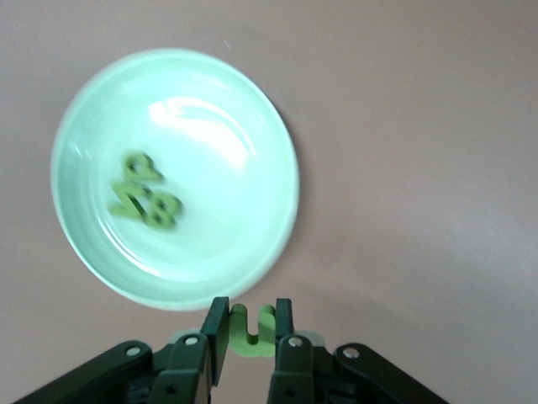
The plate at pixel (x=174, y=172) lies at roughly 27.3 cm from the camera.
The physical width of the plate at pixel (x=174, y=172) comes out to 20.5 cm.
